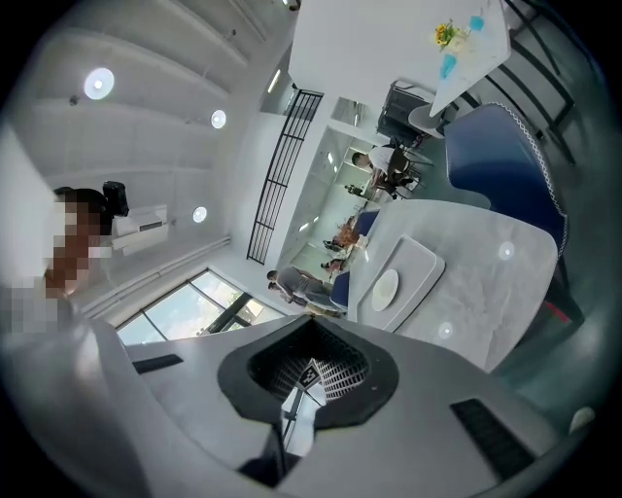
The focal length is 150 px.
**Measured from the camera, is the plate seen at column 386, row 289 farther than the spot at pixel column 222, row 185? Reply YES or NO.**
NO

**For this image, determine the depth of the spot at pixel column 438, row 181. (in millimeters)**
1439 millimeters

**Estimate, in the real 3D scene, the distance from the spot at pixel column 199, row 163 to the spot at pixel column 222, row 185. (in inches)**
40.5 inches

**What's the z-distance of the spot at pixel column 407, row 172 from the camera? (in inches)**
71.6 inches

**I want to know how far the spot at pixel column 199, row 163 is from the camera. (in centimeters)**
343.7 centimeters

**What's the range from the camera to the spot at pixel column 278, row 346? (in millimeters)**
69 millimeters

